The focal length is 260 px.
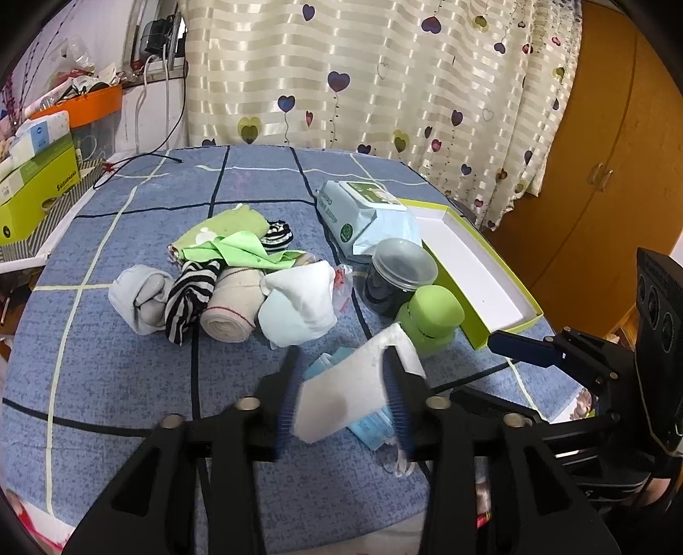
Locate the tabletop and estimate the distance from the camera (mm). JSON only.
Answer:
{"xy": [127, 363], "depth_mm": 166}

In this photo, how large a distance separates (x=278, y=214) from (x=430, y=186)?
41.9 cm

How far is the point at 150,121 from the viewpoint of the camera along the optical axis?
1.592 ft

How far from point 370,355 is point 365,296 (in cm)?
12.4

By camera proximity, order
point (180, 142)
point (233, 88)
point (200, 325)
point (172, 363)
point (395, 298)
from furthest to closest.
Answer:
point (180, 142), point (233, 88), point (395, 298), point (200, 325), point (172, 363)

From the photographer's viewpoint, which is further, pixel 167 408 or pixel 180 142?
pixel 180 142

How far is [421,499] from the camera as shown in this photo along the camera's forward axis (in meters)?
0.14

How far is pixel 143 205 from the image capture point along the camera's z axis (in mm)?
316

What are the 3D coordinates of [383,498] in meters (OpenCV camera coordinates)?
(0.033, 0.156, 0.145)

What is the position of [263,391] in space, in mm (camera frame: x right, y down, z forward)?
(-27, 38, 87)

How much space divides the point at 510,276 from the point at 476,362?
19.0 centimetres

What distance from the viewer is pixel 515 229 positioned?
3.191ft

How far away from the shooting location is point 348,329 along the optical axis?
0.26 m

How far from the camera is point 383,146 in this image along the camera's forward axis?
0.76 metres

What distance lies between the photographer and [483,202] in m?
0.97

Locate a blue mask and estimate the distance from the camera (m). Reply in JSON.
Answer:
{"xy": [371, 427], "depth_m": 0.178}

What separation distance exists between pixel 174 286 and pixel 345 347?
155 millimetres

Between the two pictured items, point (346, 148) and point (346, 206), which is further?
point (346, 148)

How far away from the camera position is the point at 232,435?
0.06 meters
